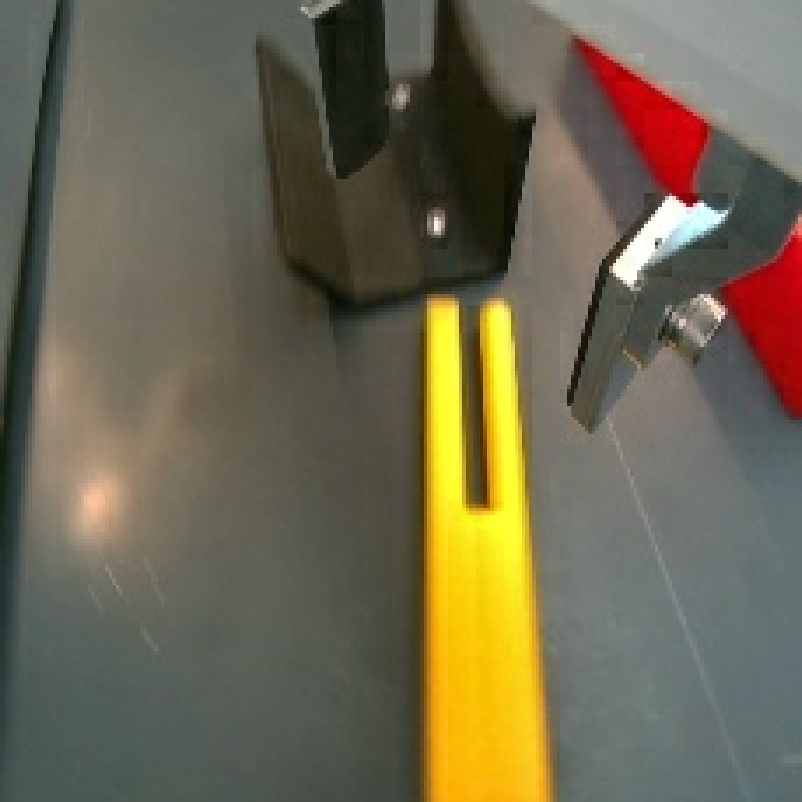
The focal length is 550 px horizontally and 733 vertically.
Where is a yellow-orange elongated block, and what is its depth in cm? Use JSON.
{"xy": [485, 702], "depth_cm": 18.2}
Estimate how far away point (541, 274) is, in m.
0.278
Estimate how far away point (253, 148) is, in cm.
30.4
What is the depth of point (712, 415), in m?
0.249
